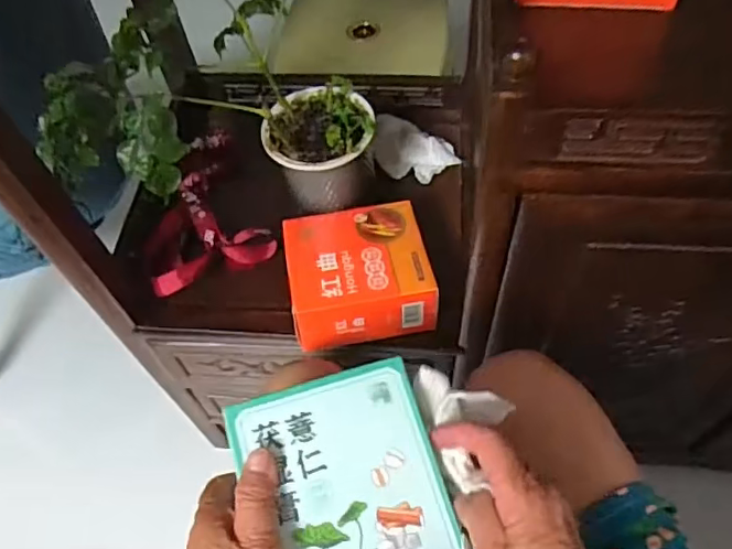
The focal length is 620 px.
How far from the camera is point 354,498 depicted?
0.36 meters

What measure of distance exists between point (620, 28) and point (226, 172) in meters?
0.47

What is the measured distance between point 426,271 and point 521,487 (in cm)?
25.9

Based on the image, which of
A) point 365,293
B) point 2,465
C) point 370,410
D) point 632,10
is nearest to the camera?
point 370,410

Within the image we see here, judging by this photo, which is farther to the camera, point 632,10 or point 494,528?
point 632,10

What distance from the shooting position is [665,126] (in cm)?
35.5

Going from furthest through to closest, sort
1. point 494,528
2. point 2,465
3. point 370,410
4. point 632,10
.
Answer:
point 2,465
point 632,10
point 370,410
point 494,528

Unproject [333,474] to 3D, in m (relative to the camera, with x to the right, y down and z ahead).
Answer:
(-0.019, 0.118, 0.366)

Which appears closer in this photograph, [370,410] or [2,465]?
[370,410]

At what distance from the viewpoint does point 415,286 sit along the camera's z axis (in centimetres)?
55.3

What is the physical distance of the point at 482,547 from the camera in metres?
0.33

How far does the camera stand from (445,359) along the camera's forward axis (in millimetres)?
630

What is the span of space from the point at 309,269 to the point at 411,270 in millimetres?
93

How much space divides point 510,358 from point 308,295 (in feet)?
0.60

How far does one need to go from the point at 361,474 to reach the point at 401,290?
0.22 m

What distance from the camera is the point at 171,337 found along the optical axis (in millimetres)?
637

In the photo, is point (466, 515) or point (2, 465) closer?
point (466, 515)

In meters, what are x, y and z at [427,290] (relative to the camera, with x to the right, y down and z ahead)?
(0.054, 0.014, 0.551)

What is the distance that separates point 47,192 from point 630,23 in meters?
0.47

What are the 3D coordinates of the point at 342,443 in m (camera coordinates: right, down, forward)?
(-0.014, 0.102, 0.373)

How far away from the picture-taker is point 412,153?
70.5 cm

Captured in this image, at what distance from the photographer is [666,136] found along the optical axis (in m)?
0.36

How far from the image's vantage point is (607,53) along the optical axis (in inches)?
19.27
